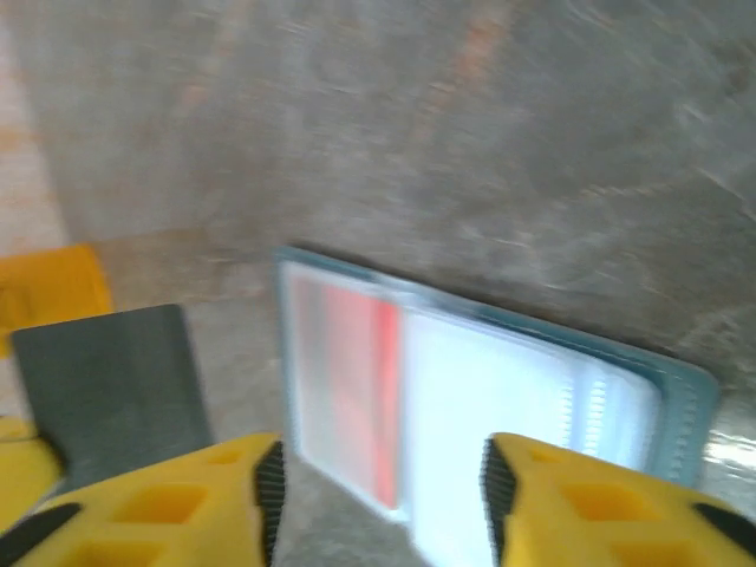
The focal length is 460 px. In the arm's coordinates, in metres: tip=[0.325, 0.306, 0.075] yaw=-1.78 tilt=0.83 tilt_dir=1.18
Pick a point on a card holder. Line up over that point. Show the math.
Card holder: at (471, 377)
Going straight down, the gripper lands at: (506, 377)
Gap right in the image ≈ -0.010 m
Gap up in the image ≈ -0.004 m
Image right, in the arm's axes = (cos(yaw), sin(yaw)) = (cos(-1.78), sin(-1.78)) = (-0.208, -0.978)
Image up, in the arm's axes = (-sin(yaw), cos(yaw)) = (0.978, -0.208)
Move = gap right × image right + gap up × image up = -0.010 × (-0.208, -0.978) + (-0.004) × (0.978, -0.208) = (-0.002, 0.011) m
New position = tip + move = (0.325, 0.306) + (-0.002, 0.011) = (0.323, 0.317) m
Distance to move = √((-0.002)² + 0.011²) = 0.011 m
Lined up before the move (within 0.02 m)? 0.011 < 0.02, so yes
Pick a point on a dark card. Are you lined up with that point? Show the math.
Dark card: at (113, 377)
Going straight down, the gripper lands at: (506, 377)
Gap right in the image ≈ -0.096 m
Gap up in the image ≈ -0.013 m
Image right, in the arm's axes = (cos(yaw), sin(yaw)) = (cos(-1.78), sin(-1.78)) = (-0.208, -0.978)
Image up, in the arm's axes = (-sin(yaw), cos(yaw)) = (0.978, -0.208)
Move = gap right × image right + gap up × image up = -0.096 × (-0.208, -0.978) + (-0.013) × (0.978, -0.208) = (0.007, 0.097) m
New position = tip + move = (0.325, 0.306) + (0.007, 0.097) = (0.332, 0.403) m
Distance to move = √(0.007² + 0.097²) = 0.097 m
Lined up (within 0.02 m)? 0.097 ≥ 0.02, so no
